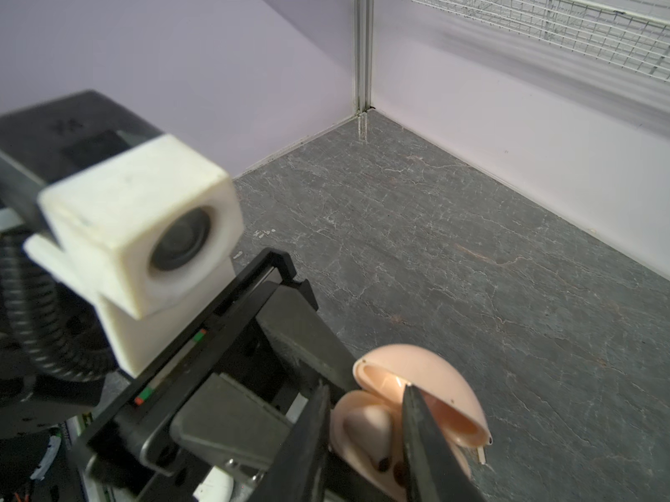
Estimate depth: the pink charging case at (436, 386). 90mm
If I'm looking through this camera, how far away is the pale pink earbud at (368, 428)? 89mm
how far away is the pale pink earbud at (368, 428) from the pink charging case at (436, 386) 25mm
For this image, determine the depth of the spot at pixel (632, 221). 414mm
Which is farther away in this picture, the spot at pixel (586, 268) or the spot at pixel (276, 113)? The spot at pixel (276, 113)
